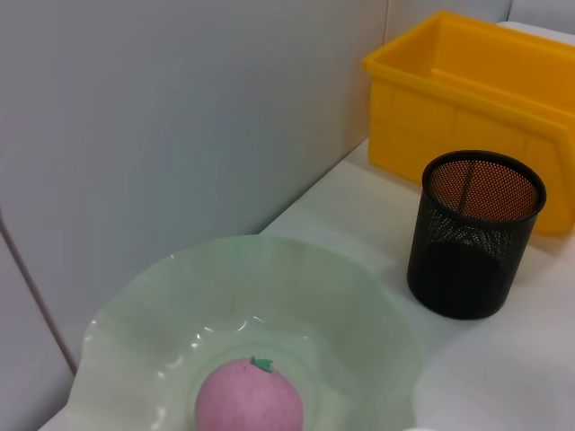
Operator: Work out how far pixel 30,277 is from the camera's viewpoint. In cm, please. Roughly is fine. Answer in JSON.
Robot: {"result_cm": 33}
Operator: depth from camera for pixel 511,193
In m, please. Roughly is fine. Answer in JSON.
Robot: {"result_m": 0.42}
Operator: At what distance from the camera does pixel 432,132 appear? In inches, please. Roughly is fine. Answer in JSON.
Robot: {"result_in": 20}
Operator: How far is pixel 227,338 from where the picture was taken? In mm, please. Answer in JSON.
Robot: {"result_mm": 419}
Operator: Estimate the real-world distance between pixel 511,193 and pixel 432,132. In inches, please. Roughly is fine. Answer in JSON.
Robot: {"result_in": 4}
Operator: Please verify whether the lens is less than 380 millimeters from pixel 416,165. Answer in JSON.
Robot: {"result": false}
